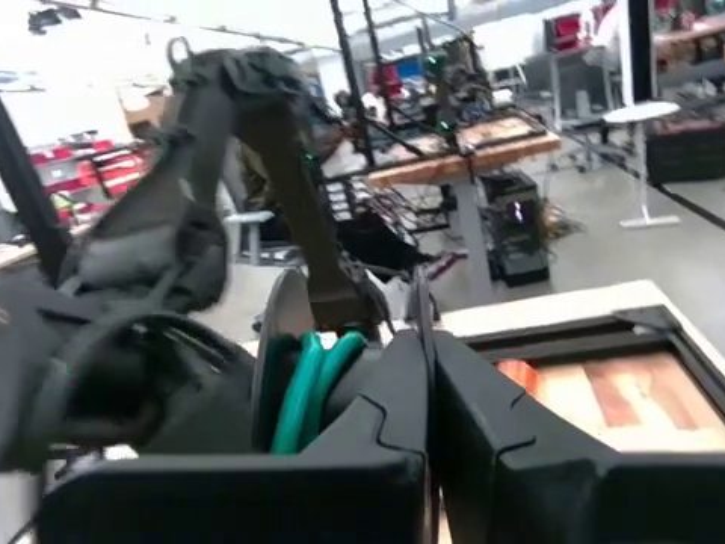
Prompt: Camera-wise, the spot at (106, 253) or the spot at (573, 108), which is closer?
Response: It looks like the spot at (106, 253) is nearer.

Prompt: What's the distance to the spot at (357, 186) from the camera position (millimeters)?
Response: Its depth is about 2346 millimetres.

Prompt: How far away does the spot at (650, 97) sit from the point where this was shot (millimeters)?
Response: 2984 millimetres from the camera.

Prompt: checking depth order, the spot at (9, 420) or the spot at (127, 287) nearer the camera?
Response: That's the spot at (9, 420).

